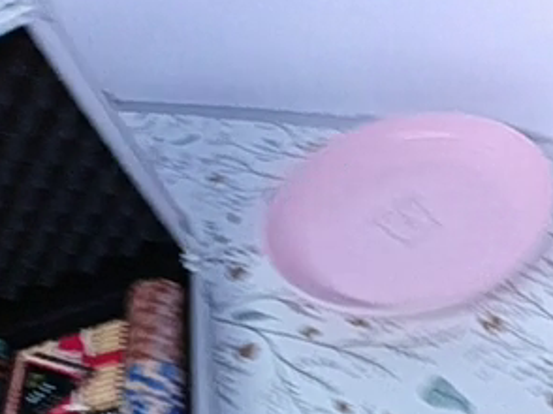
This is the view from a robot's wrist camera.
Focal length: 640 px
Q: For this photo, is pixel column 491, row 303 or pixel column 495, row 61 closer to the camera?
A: Pixel column 491, row 303
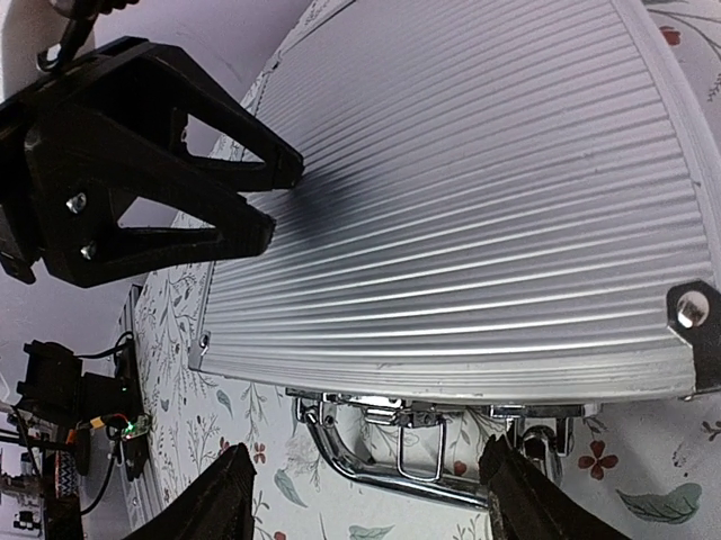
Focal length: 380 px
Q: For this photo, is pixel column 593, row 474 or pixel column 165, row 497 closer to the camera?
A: Pixel column 593, row 474
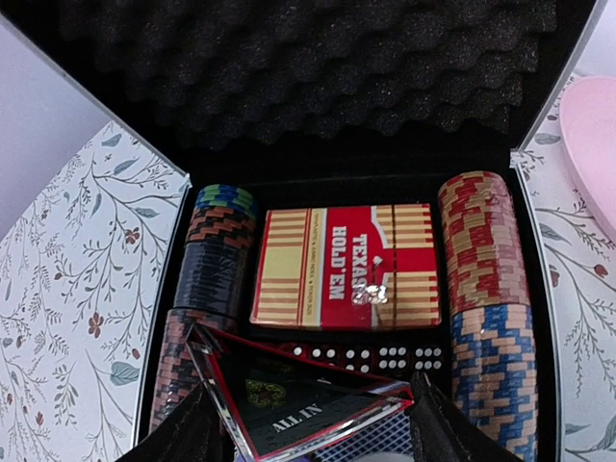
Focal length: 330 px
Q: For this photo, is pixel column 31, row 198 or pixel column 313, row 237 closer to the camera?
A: Pixel column 313, row 237
